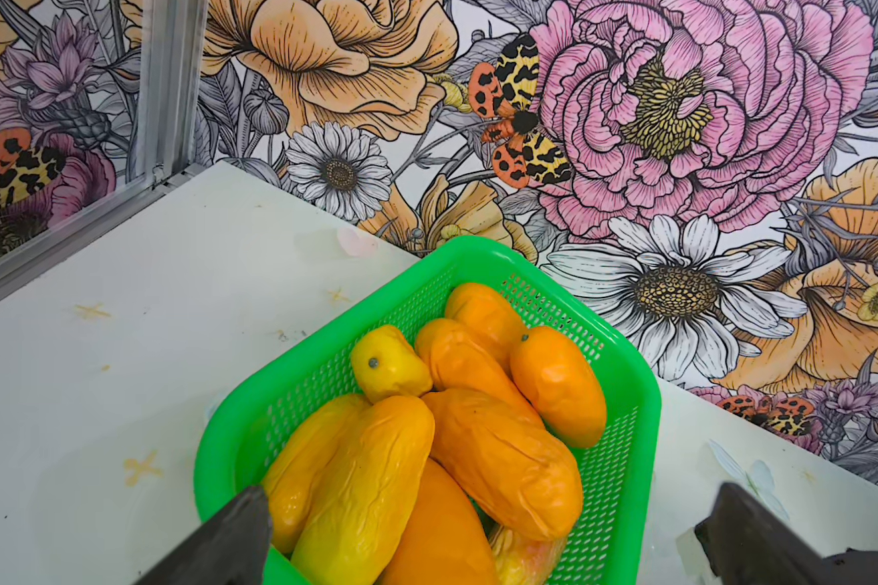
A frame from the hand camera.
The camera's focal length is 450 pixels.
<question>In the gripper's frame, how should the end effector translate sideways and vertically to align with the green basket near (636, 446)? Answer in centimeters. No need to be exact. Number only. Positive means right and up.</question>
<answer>(12, -23)</answer>
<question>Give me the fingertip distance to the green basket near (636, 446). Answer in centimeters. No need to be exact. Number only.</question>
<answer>34</answer>
